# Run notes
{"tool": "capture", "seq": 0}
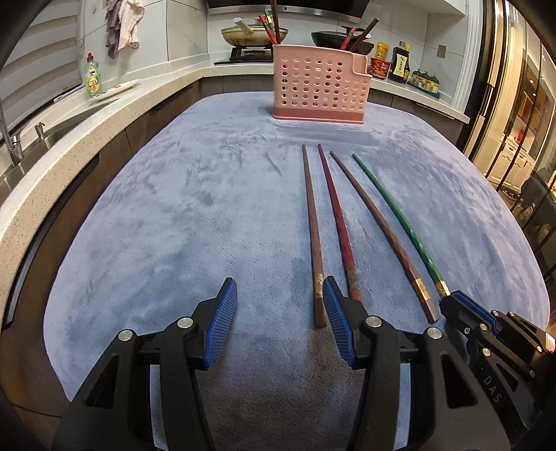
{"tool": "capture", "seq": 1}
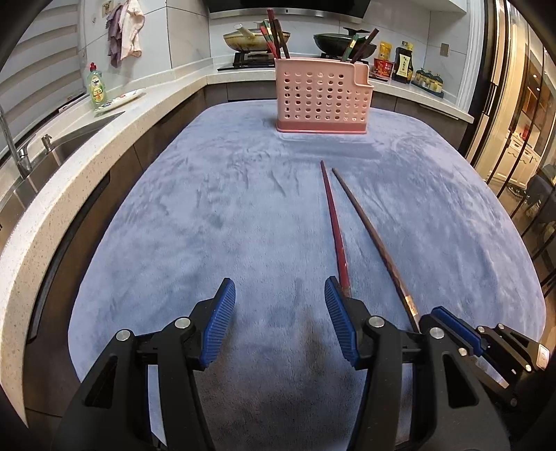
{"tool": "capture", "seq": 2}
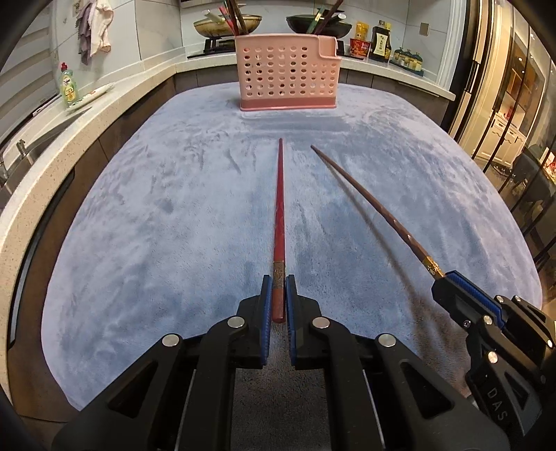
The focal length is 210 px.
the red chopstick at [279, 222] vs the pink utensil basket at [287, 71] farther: pink utensil basket
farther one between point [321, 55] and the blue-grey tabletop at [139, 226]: point [321, 55]
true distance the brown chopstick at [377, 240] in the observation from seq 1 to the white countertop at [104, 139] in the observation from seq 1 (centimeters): 45
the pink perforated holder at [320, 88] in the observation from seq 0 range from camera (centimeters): 32
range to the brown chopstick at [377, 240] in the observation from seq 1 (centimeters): 20
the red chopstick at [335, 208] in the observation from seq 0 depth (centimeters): 20
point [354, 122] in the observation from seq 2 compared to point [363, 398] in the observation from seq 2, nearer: point [363, 398] in the observation from seq 2
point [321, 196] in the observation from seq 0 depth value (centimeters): 21
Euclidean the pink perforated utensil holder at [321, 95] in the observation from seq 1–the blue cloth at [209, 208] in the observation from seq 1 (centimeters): 28
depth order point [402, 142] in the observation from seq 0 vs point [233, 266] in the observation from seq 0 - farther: point [402, 142] in the observation from seq 0
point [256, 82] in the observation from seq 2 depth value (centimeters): 31
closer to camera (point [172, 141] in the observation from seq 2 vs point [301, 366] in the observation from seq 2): point [301, 366] in the observation from seq 2
